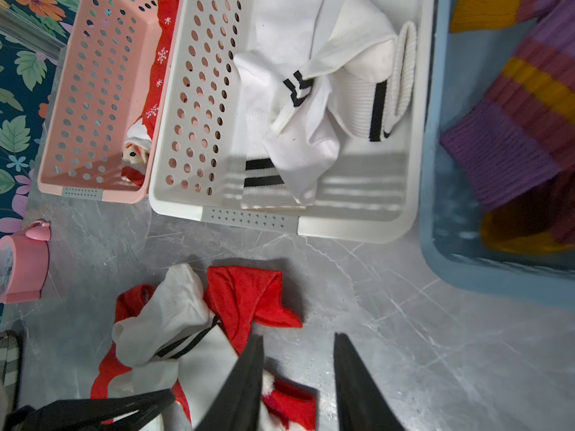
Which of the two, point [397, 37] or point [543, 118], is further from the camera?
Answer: Point [397, 37], it's more distant.
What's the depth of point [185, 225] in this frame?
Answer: Estimated at 12.1 inches.
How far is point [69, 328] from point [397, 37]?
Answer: Roughly 21.7 inches.
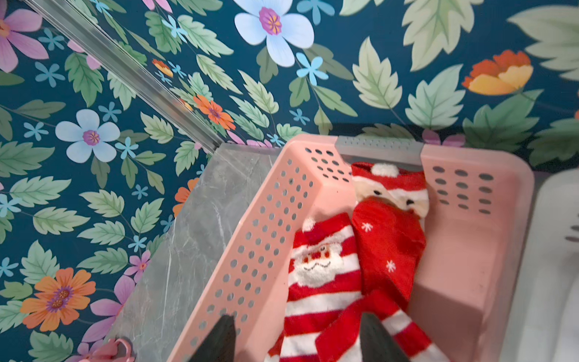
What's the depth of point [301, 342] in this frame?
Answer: Estimated at 8.4 inches.
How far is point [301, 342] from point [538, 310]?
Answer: Roughly 6.9 inches.
